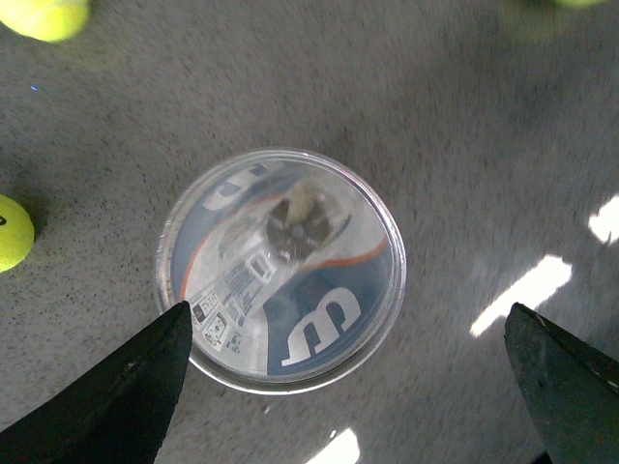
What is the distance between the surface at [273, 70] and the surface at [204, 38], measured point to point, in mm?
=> roughly 64 mm
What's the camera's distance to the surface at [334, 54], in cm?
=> Close to 32.3 cm.
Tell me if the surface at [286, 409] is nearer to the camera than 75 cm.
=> yep
